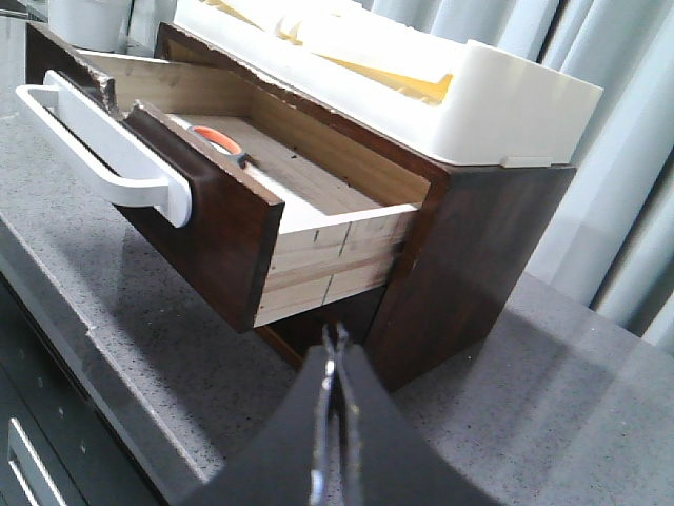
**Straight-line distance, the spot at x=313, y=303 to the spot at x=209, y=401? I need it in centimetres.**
12.7 cm

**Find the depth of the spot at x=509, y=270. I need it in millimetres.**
508 mm

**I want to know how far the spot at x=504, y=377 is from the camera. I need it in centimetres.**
52.6 cm

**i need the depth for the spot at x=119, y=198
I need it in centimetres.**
28.0 cm

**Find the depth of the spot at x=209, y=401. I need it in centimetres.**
37.3 cm

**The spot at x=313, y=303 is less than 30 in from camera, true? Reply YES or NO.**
YES

